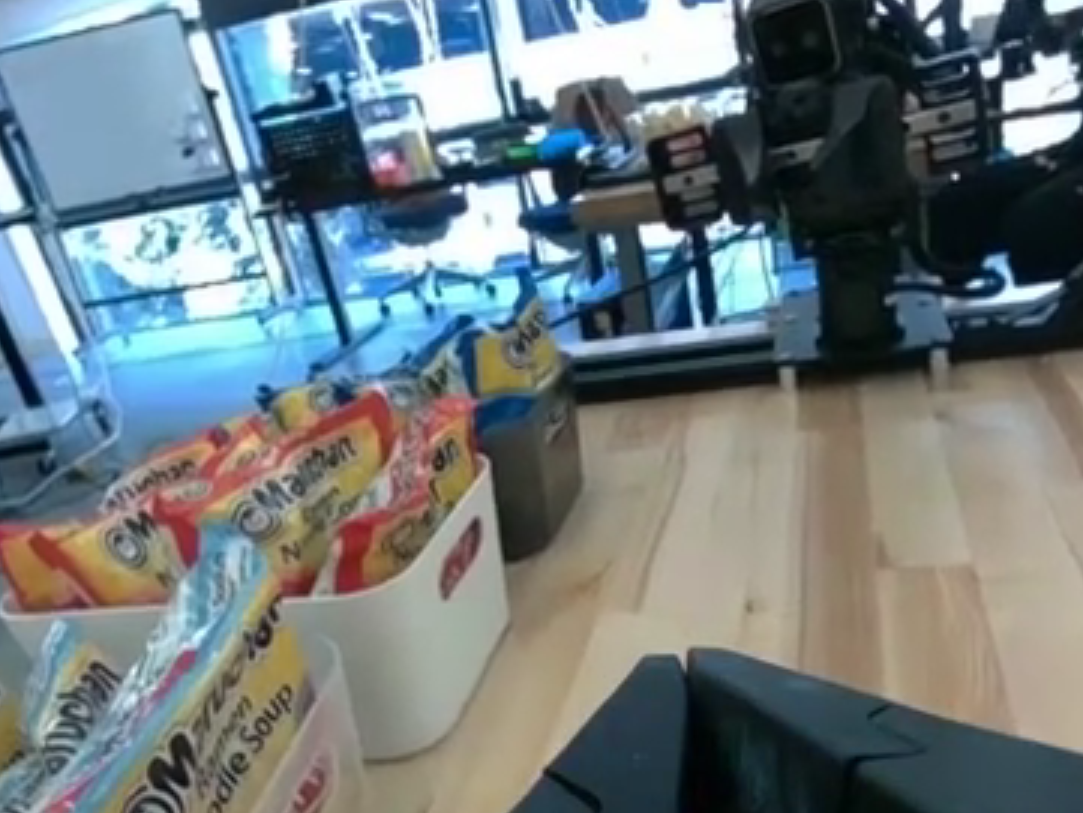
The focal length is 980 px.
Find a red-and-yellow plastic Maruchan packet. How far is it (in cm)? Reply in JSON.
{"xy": [43, 589], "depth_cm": 42.3}
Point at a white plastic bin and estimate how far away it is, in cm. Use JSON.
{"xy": [415, 628], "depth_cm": 39.5}
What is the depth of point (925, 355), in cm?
69.9
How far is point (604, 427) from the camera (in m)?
0.743
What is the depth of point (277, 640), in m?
0.312
